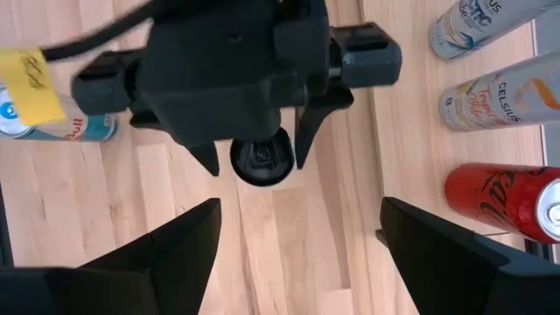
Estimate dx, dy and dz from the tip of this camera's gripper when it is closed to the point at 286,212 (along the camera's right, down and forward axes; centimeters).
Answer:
(0.1, 5.5, 28.6)

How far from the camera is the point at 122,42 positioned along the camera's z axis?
0.387m

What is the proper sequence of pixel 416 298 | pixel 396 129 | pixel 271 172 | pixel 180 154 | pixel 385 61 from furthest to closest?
pixel 180 154 > pixel 396 129 > pixel 271 172 > pixel 385 61 > pixel 416 298

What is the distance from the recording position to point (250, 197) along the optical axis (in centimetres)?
39.4

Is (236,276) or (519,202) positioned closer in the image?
(519,202)

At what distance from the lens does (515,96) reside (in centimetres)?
23.0

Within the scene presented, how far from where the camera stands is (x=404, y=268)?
91 mm

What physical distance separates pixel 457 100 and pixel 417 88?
0.050m

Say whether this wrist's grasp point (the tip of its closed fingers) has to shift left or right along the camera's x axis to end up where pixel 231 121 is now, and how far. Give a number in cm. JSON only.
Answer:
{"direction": "left", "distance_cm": 2.8}

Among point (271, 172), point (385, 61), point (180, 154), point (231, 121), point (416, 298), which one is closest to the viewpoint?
point (416, 298)

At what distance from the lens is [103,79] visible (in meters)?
0.151

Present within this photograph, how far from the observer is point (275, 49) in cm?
9.7

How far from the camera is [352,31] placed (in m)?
0.156

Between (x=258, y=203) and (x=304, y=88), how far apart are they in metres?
0.303

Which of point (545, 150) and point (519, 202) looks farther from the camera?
point (545, 150)

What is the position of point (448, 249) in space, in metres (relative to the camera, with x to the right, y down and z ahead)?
(0.043, 0.023, 0.071)

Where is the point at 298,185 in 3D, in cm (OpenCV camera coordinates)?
(2.9, 3.5, 39.4)

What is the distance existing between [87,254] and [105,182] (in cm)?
10.6

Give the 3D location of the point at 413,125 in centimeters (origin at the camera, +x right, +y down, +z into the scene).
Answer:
(16.6, -4.2, 34.5)

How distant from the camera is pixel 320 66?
10.4 centimetres

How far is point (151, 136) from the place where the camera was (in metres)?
0.391

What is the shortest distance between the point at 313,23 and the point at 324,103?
74 mm

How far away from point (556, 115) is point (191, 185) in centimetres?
38.4

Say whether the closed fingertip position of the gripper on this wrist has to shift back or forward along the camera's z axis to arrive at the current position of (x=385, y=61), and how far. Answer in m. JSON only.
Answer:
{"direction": "forward", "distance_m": 0.036}

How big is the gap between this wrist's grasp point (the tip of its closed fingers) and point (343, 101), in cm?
8.1

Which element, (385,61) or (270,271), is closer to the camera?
(385,61)

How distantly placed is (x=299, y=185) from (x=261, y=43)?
1.006 feet
